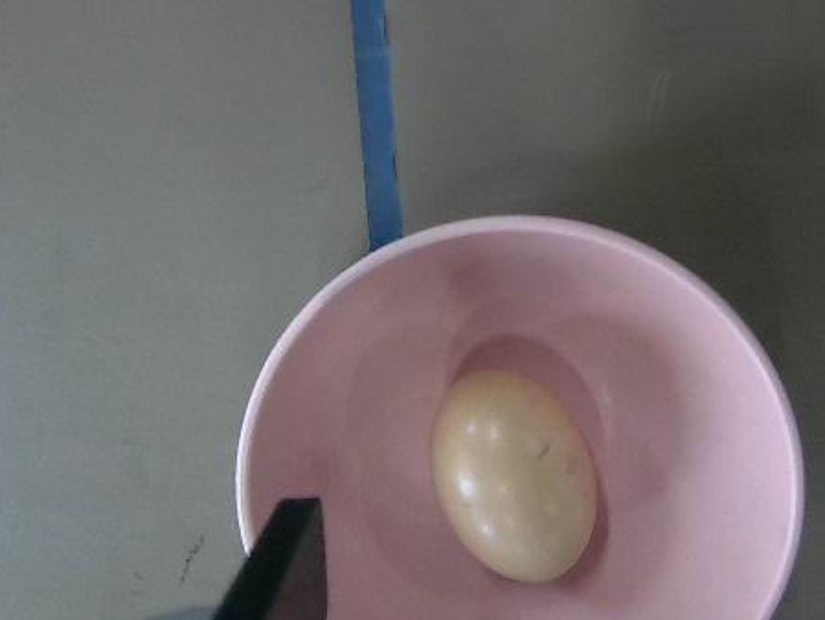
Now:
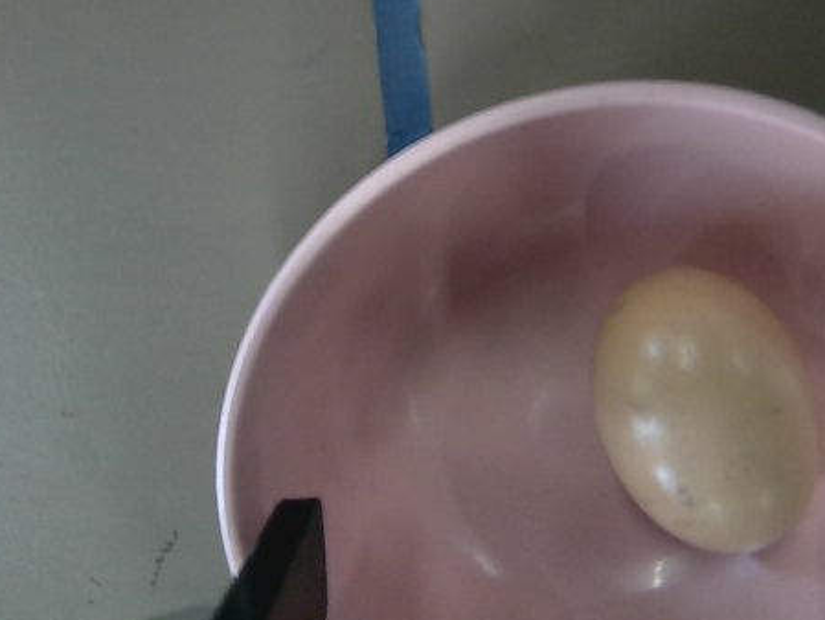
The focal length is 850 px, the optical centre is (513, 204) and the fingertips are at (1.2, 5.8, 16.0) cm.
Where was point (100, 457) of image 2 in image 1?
[149, 475]
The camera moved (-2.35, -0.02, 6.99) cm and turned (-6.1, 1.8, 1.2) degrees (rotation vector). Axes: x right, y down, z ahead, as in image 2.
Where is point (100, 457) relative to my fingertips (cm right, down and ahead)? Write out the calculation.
Same point in image 1: (149, 475)
Lens distortion: small
With the camera's turn undone = (149, 475) rotated by (6.1, -1.8, -1.2) degrees = (133, 389)
Parallax in y = 389 − 457 = -68 px
Pixels from centre = 389 − 204 = 185 px
Depth = (focal length × move down − pixels from centre × move ahead) / parallax = (850 × (-0.02) − 185 × 6.99) / (-68) = (-17 − 1293.15) / (-68) = -1310.15 / (-68) = 19.3 cm
Right of the camera = (x − centre x) × depth / focal length = (100 − 513) × 19.3 / 850 = -9.4 cm
Down from the camera = (y − centre y) × depth / focal length = (457 − 204) × 19.3 / 850 = 5.7 cm
Offset = (right, down, depth) − fingertips = (-9.4, 5.7, 19.3) − (1.2, 5.8, 16.0) = (-10.6, -0.1, 3.3) cm
Between the fingers? no
